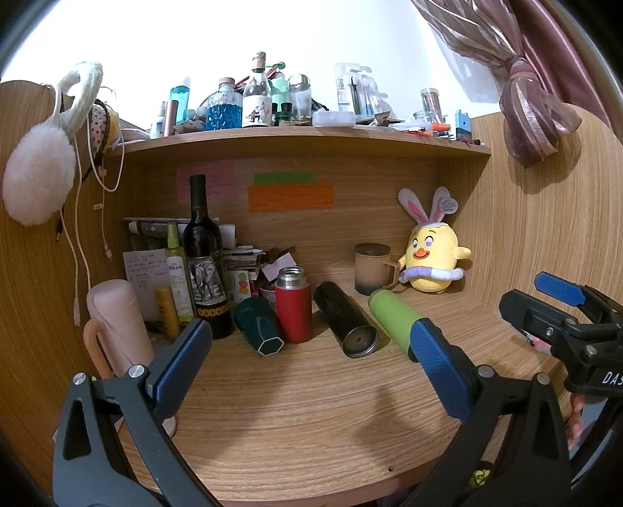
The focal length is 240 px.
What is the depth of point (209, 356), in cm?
35.3
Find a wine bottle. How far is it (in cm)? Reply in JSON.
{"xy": [202, 234], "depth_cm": 36.5}
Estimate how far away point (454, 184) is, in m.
0.540
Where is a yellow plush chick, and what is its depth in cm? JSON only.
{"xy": [433, 250], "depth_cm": 51.6}
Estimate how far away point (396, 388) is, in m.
0.277
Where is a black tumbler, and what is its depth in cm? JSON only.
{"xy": [358, 337], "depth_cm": 35.1}
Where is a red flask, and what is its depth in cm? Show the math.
Position in the image: (293, 293)
Edge pixels: (276, 306), (311, 303)
Apparent size = √((311 - 276)² + (306 - 303)²) = 35 px
Actual size ≈ 5.7 cm
Distance from the camera = focal length · actual size / apparent size = 240 · 5.7 / 35 = 39.1 cm
